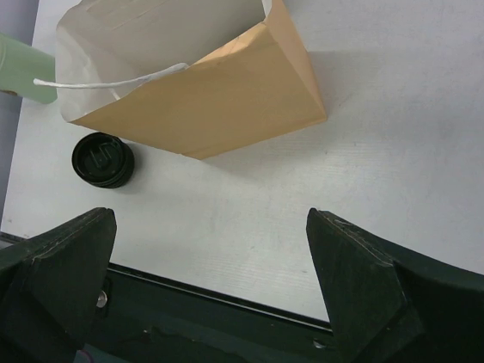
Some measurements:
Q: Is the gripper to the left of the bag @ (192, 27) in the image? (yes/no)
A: No
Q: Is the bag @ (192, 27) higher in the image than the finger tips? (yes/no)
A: Yes
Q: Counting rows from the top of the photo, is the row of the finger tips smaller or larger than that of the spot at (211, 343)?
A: Smaller
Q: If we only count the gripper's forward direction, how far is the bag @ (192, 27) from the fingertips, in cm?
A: 28.8
